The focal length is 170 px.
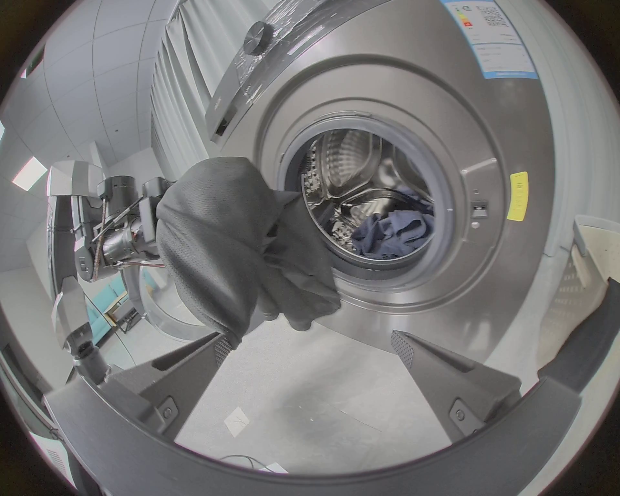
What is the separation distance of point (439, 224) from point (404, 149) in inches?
4.05

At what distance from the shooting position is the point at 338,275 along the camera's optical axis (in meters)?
0.39

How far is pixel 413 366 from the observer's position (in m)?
0.07

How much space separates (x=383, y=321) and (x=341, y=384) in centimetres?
26.0

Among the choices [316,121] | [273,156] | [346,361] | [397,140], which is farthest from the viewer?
[346,361]

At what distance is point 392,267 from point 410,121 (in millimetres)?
283

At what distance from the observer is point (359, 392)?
1.254 ft

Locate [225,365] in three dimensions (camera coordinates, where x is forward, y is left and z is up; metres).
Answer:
(0.633, 0.397, -0.550)

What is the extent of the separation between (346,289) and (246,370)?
0.57 meters

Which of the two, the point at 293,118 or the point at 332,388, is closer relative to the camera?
the point at 293,118

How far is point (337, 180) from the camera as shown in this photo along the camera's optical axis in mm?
583

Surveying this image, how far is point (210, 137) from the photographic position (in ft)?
1.15

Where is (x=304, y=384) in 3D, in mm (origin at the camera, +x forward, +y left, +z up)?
(462, 22, -457)

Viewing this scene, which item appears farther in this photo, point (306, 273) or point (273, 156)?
point (273, 156)

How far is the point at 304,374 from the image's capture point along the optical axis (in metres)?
0.49

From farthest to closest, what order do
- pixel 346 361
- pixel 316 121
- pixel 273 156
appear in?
pixel 346 361, pixel 273 156, pixel 316 121

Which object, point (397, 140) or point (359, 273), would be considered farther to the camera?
point (359, 273)

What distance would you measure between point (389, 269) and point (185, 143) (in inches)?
78.04

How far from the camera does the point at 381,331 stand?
15.90 inches

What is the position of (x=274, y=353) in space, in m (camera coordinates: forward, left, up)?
(0.618, 0.149, -0.438)

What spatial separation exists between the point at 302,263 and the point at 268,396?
1.905 ft

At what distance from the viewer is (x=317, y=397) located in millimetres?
408

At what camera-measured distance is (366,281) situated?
341 millimetres
